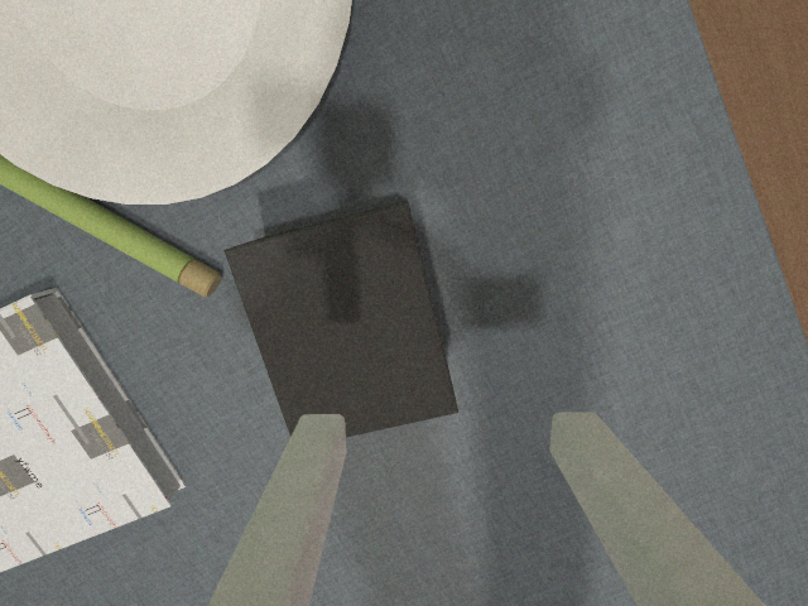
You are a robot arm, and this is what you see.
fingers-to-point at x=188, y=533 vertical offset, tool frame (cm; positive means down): 12
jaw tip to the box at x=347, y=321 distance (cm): 6
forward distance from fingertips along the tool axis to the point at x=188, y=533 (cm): 10
